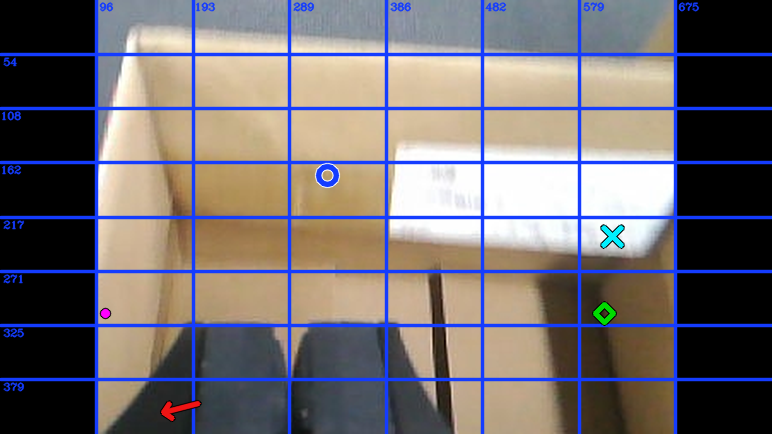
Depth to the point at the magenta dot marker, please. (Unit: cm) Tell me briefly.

Somewhere near 23.8 cm.

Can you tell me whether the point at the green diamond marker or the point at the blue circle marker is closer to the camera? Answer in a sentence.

The point at the blue circle marker is closer.

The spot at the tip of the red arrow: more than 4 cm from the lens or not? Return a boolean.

true

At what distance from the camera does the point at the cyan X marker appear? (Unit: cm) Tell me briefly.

About 33.8 cm.

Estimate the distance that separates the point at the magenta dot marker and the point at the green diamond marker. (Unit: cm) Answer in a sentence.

It comes to 22.7 cm.

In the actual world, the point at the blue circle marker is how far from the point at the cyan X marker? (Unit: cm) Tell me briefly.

Looks like 11.0 cm.

